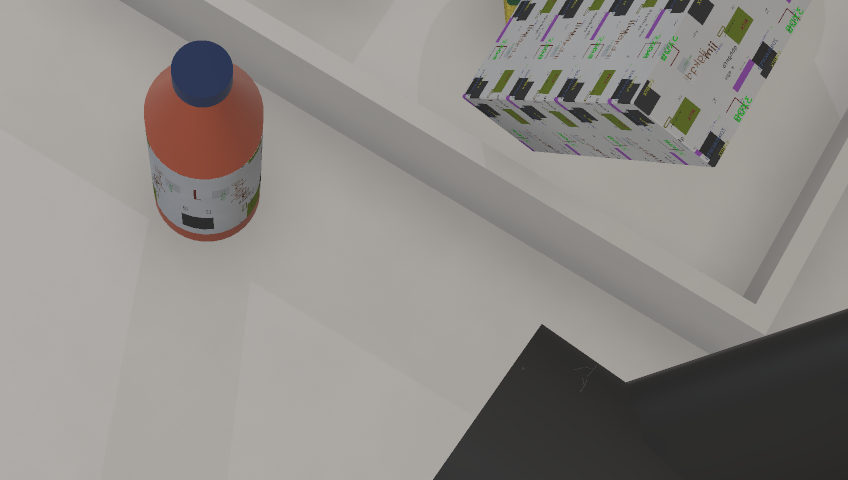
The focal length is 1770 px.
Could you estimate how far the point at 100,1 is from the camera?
106.4 cm

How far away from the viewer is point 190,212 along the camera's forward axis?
978 mm

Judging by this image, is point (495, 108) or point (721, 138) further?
point (495, 108)

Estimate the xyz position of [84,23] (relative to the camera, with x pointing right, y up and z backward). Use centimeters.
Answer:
(-20.3, 12.9, -105.9)

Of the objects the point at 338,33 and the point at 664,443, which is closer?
the point at 664,443

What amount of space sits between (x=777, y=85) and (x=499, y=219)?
0.656 feet

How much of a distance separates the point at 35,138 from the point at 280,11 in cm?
16.5

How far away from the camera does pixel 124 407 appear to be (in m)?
0.996

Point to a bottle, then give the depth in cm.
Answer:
[205, 143], 89.0 cm

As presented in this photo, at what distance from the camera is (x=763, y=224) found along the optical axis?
3.490ft

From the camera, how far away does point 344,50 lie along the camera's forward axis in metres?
1.068

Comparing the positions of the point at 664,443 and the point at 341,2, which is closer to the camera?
the point at 664,443

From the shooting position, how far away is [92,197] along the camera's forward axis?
102.9 centimetres

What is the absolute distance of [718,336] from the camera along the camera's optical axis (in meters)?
1.008

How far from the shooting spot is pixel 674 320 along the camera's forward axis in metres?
1.024

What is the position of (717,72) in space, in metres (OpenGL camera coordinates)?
(0.142, 0.081, -0.855)

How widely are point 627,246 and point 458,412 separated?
0.138 metres

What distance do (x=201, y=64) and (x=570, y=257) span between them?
27.4 cm
